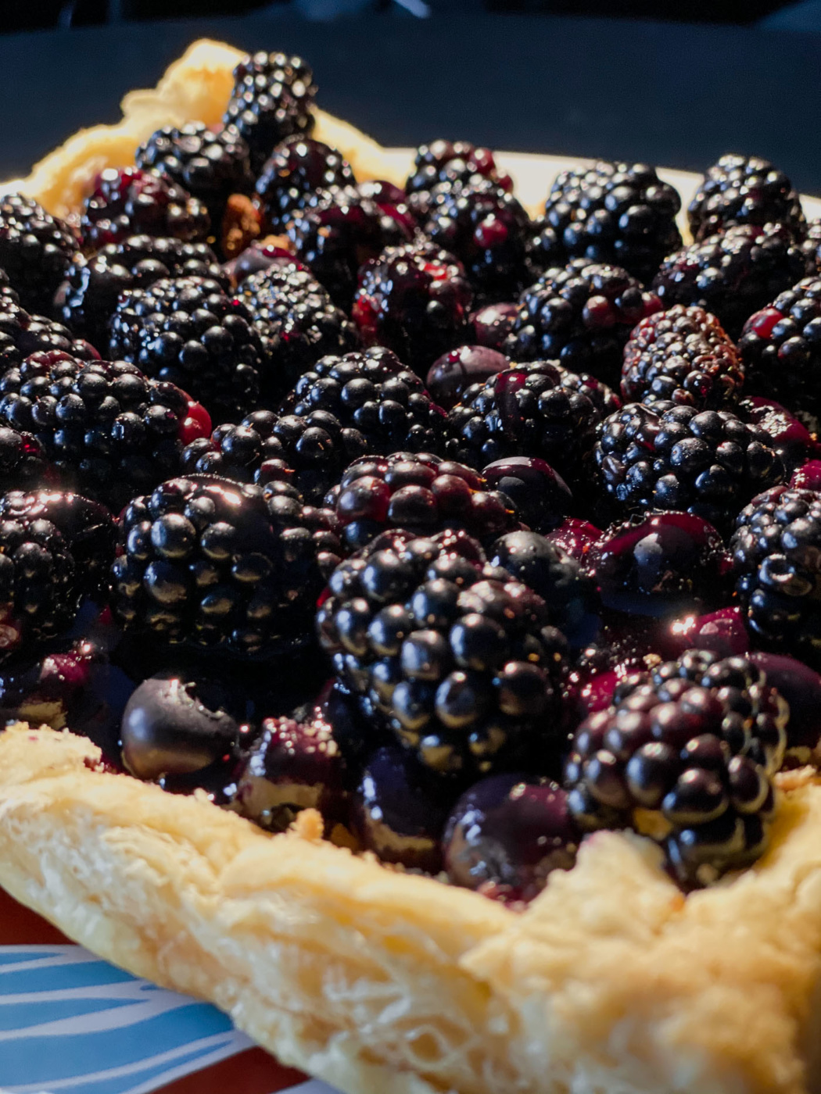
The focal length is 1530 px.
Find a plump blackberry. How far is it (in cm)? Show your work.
Position in the image: (446, 653)
Endpoints: (349, 561), (550, 752)
Apparent span = √((550 − 349)² + (752 − 561)²) = 277 px
True span ≈ 2.4 cm
Depth = focal length × true span / apparent span = 1530 × 2.4 / 277 = 13.3 cm
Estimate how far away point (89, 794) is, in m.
0.143
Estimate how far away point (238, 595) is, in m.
0.147
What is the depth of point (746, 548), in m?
0.148
